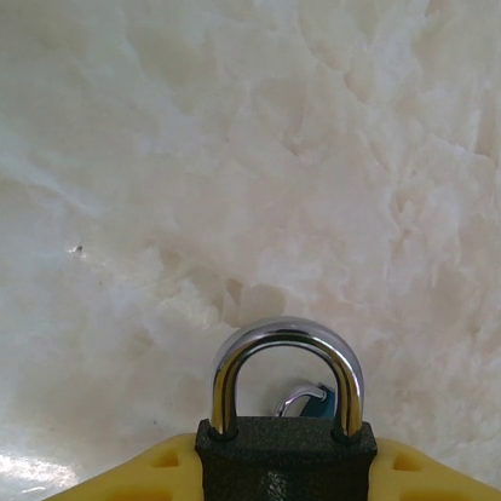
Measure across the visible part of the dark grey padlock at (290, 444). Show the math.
Physical span ≈ 3.2 cm
Edge pixels: (196, 444), (375, 444)
Apparent span = 375 - 196 = 179 px
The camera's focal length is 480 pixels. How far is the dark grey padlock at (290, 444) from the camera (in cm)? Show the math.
Distance from the camera = focal length * physical span / apparent span = 480 * 3.2 / 179 = 8.6 cm
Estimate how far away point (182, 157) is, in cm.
18.9
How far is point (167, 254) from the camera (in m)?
0.198
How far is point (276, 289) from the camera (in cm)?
23.9
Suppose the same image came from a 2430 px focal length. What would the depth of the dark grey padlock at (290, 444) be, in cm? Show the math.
Distance from the camera = focal length * physical span / apparent span = 2430 * 3.2 / 179 = 43.4 cm
